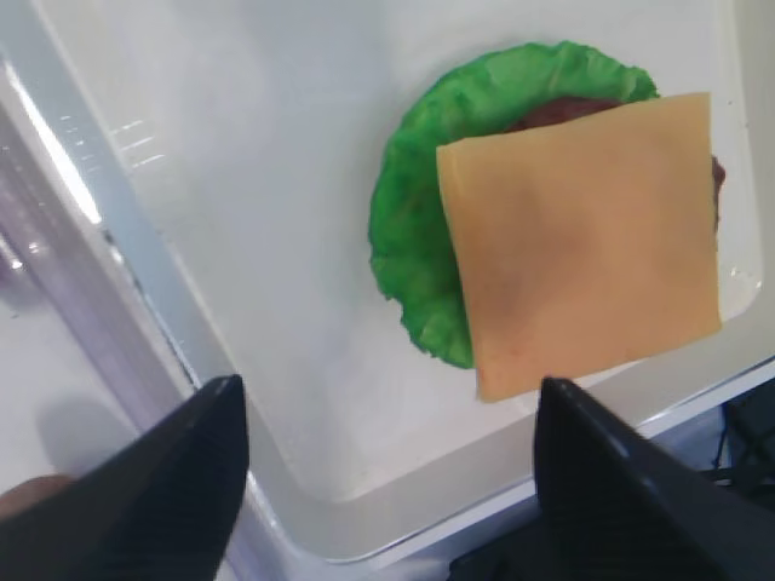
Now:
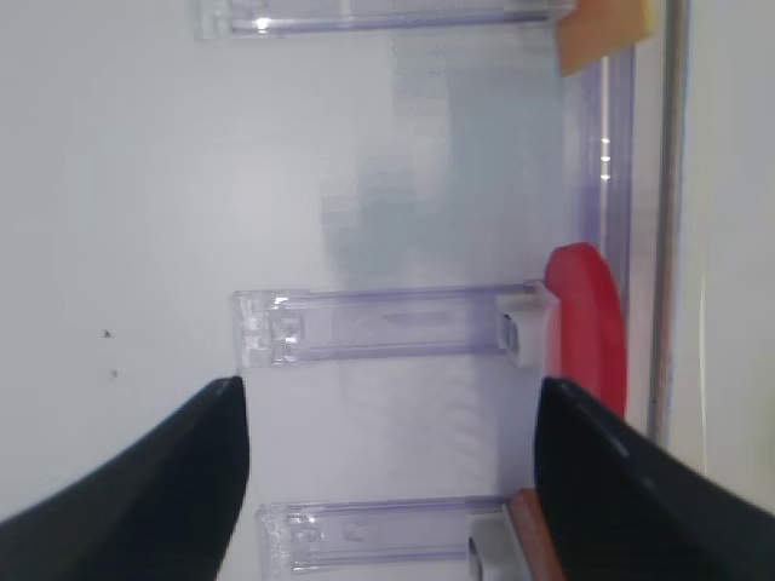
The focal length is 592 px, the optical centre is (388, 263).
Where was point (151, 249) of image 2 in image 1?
out of view
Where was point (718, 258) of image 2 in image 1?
[167, 74]
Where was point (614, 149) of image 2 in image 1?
out of view
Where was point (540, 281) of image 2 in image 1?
out of view
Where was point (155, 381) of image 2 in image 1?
out of view
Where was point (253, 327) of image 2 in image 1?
out of view
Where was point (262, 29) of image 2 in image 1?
out of view
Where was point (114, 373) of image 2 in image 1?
out of view
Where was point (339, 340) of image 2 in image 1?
out of view
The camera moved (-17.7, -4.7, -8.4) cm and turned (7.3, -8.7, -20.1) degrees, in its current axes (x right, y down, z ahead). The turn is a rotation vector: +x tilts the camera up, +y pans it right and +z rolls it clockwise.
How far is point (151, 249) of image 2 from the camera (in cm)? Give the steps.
In image 1: out of view, so can't triangulate
Depth by eye ≈ 27.7 cm
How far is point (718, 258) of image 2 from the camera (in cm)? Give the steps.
In image 1: (167, 74)
Lens distortion: small
Corrected for the turn = (167, 74) rotated by (-7.3, 8.7, 20.1) degrees = (328, 114)
Shift in x = 328 − 718 = -390 px
Pixels from centre = 328 − 388 = -60 px
Depth = (focal length × move right − pixels from centre × move ahead) ÷ shift = (592 × (-17.7) − (-60) × (-8.4)) ÷ (-390) = (-10478.4 − 504) ÷ (-390) = -10982.4 ÷ (-390) = 28.2 cm
